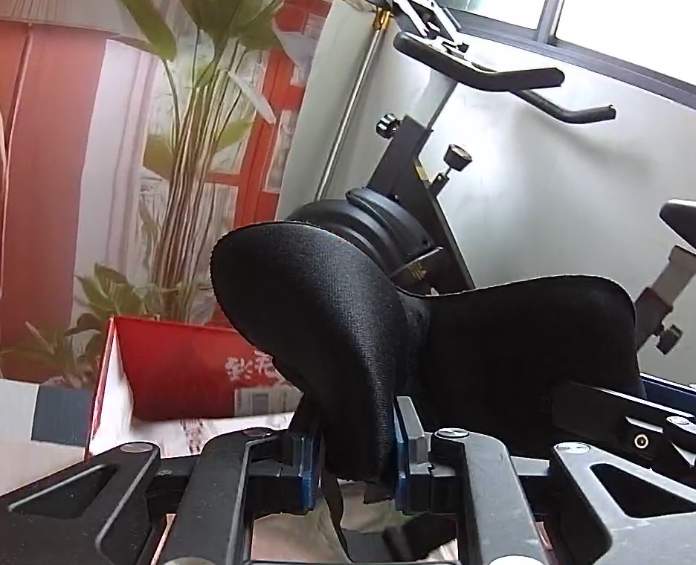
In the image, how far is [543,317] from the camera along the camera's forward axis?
195mm

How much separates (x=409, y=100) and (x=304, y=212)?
16.51 inches

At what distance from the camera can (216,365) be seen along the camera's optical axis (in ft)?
1.397

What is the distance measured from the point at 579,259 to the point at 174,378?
3.336 ft

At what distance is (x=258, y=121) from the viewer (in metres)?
0.876

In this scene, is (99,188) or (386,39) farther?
(386,39)

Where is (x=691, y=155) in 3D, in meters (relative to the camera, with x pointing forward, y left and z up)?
(0.991, -0.727, 0.266)

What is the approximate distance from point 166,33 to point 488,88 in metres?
0.474

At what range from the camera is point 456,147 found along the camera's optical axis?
106.0 cm

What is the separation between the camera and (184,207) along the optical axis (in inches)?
33.25

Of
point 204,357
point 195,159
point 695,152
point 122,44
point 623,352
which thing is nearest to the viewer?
point 623,352

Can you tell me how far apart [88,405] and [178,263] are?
1.402 ft

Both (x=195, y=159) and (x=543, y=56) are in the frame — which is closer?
(x=195, y=159)

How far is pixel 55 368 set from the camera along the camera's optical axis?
0.778 metres

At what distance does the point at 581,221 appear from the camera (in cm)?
117.2

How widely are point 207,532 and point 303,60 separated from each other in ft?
3.003

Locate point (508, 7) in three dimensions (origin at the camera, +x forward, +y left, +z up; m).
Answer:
(1.365, -0.447, 0.765)

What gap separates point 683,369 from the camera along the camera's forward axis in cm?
105.7

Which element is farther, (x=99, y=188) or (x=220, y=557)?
(x=99, y=188)

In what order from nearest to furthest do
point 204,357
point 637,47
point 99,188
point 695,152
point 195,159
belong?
1. point 204,357
2. point 99,188
3. point 195,159
4. point 695,152
5. point 637,47

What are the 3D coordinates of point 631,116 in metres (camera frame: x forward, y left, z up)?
(1.066, -0.621, 0.363)

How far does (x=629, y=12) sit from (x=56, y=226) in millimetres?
1359

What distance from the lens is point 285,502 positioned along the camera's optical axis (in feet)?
0.327
